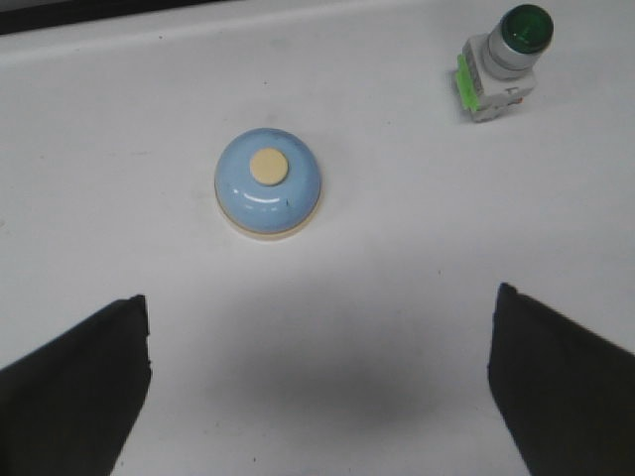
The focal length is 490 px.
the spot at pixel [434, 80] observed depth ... 319 mm
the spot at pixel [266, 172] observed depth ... 256 mm
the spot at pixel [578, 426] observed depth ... 74 mm
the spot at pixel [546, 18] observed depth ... 240 mm
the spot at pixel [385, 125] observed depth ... 310 mm
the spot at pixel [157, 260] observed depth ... 280 mm
